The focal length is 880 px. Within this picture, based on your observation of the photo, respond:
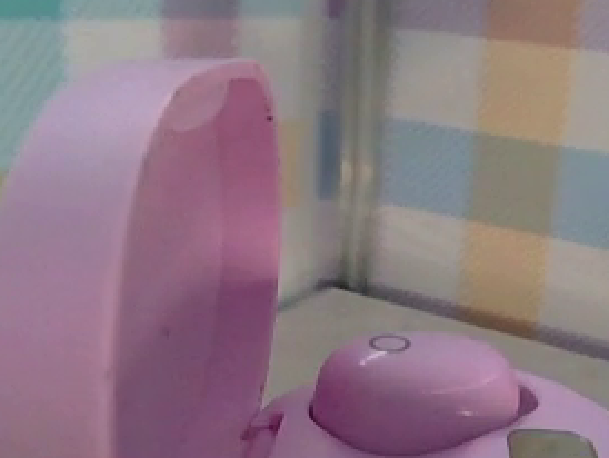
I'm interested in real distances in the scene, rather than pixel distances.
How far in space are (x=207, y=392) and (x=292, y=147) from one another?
0.743 m

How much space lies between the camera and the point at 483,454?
0.077 meters

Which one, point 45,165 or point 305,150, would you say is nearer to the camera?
point 45,165

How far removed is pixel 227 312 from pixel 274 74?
70.5 cm

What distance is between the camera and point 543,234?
0.814 m

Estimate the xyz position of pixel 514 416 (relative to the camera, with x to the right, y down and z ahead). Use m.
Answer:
(0.021, 0.018, 0.083)

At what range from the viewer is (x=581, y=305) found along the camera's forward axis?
0.806m

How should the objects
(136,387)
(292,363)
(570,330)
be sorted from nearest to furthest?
(136,387)
(292,363)
(570,330)

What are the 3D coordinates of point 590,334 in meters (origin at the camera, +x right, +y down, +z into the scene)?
(0.273, 0.101, 0.805)

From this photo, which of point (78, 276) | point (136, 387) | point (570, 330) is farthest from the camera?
point (570, 330)

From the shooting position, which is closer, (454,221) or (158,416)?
(158,416)

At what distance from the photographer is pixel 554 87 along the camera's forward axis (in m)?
0.781

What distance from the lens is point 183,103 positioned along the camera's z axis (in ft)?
0.219

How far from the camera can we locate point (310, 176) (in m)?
0.865

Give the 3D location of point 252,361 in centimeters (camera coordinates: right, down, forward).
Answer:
(-0.6, 1.5, 9.8)

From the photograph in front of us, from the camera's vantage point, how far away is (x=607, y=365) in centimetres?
70.8

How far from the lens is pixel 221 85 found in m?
0.078

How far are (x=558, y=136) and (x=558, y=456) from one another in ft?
2.458

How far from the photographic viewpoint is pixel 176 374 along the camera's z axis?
0.084 m

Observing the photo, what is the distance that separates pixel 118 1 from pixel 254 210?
56.3 cm

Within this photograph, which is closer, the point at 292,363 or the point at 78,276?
the point at 78,276

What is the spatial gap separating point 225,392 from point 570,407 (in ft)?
0.118

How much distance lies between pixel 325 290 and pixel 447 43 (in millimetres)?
266
